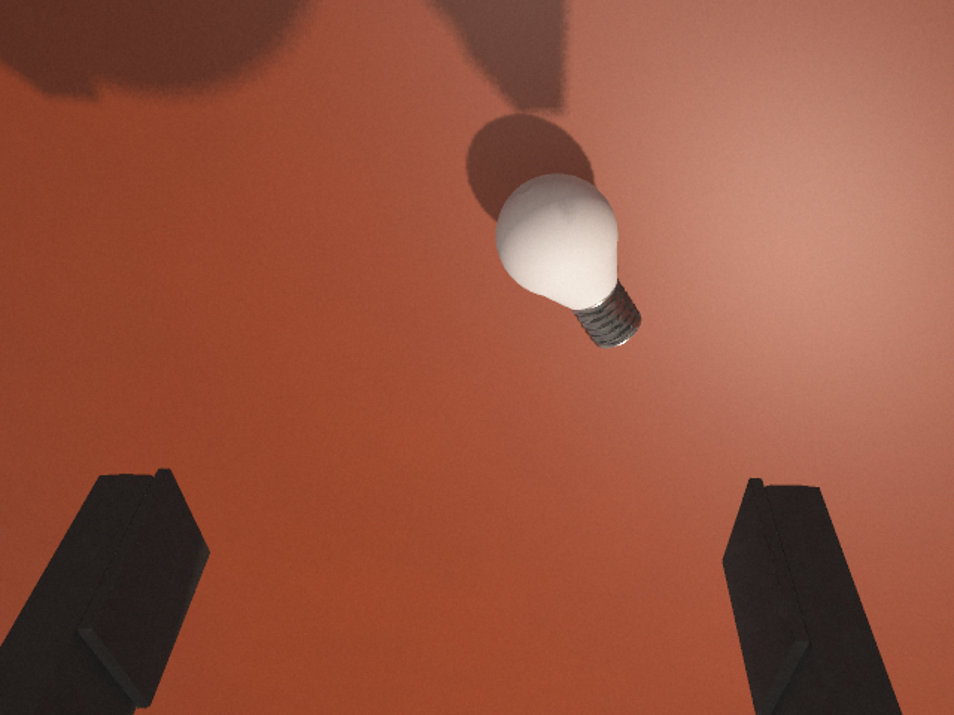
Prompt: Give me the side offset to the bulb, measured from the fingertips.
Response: Right 2 centimeters.

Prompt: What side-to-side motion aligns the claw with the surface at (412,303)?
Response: Left 2 centimeters.

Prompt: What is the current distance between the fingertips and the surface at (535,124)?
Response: 9 centimeters.

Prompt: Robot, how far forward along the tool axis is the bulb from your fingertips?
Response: 6 centimeters.

